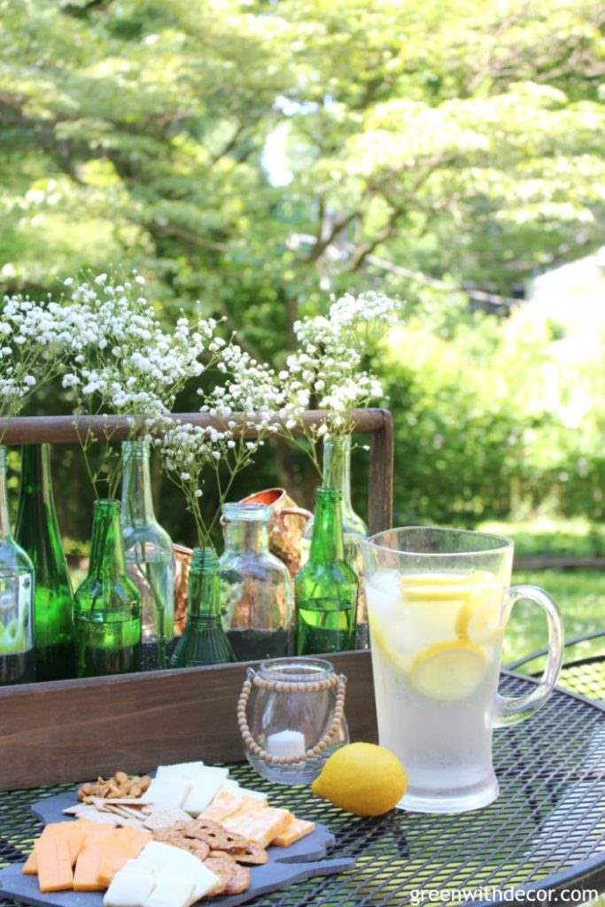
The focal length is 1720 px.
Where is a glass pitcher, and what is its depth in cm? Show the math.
Position in the image: (447, 657)
Endpoints: (439, 530), (453, 810)
Size in pixels = √((453 - 439)² + (810 - 530)²) = 280 px
Real size ≈ 24.6 cm
Depth = focal length × real size / size in pixels = 1720 × 24.6 / 280 = 151.1 cm
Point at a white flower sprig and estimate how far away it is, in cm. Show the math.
Position in the image: (129, 362)
Endpoints: (110, 496), (144, 280)
Size in pixels = √((144 - 110)² + (496 - 280)²) = 219 px
Real size ≈ 20.2 cm
Depth = focal length × real size / size in pixels = 1720 × 20.2 / 219 = 158.6 cm
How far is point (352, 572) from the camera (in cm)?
165.8
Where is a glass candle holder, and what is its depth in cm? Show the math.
Position in the image: (292, 717)
Endpoints: (281, 783), (302, 658)
Size in pixels = √((302 - 281)² + (783 - 658)²) = 127 px
Real size ≈ 11.4 cm
Depth = focal length × real size / size in pixels = 1720 × 11.4 / 127 = 154.4 cm
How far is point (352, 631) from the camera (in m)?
1.67
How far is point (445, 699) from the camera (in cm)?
150.0
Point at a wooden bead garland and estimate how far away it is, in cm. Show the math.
Position in the image: (291, 689)
Endpoints: (239, 730), (344, 701)
Size in pixels = √((344 - 239)² + (730 - 701)²) = 109 px
Real size ≈ 9.8 cm
Depth = focal length × real size / size in pixels = 1720 × 9.8 / 109 = 154.6 cm
